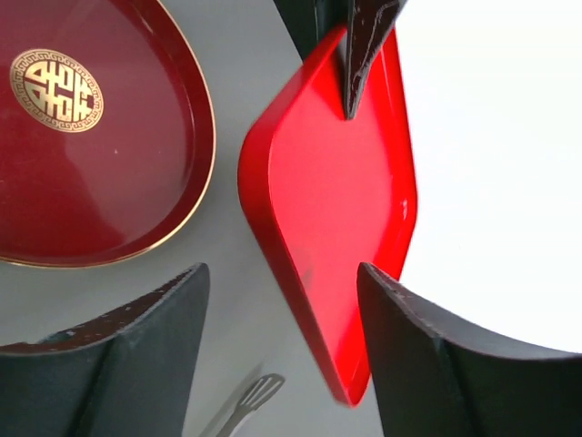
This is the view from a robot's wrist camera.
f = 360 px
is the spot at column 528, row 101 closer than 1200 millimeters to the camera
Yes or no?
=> Yes
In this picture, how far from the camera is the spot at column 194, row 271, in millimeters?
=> Estimated at 128 millimeters.
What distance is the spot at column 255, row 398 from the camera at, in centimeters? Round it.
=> 42 centimeters or so.
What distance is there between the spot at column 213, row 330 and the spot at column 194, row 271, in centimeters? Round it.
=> approx 29 centimeters
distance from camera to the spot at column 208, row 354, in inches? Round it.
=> The spot at column 208, row 354 sits about 15 inches away.
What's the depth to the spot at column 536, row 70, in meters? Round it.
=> Around 0.50 meters.
